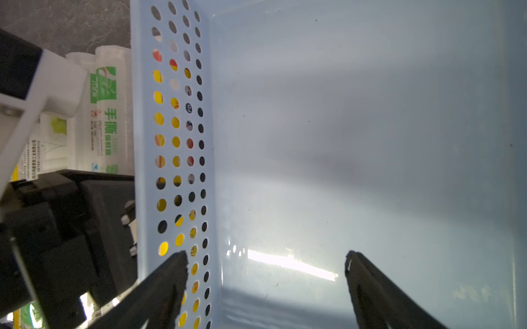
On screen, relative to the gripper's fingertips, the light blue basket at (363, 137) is higher.
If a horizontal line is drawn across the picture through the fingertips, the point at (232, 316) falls below it.
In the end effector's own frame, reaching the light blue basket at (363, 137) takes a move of 8.1 cm right, 3.5 cm up and 8.3 cm forward.
